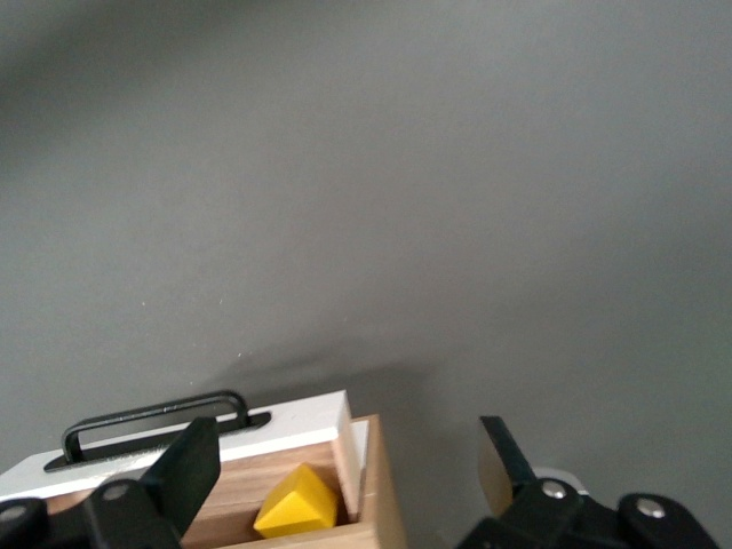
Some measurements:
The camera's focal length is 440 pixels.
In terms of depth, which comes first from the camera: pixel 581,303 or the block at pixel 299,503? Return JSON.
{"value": "block at pixel 299,503"}

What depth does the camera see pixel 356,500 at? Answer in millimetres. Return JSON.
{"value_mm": 359}

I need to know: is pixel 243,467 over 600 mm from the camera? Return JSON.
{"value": false}

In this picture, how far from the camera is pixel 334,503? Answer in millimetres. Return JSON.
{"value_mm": 369}

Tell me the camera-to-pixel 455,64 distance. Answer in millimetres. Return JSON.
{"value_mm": 487}

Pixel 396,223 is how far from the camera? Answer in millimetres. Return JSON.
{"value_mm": 509}

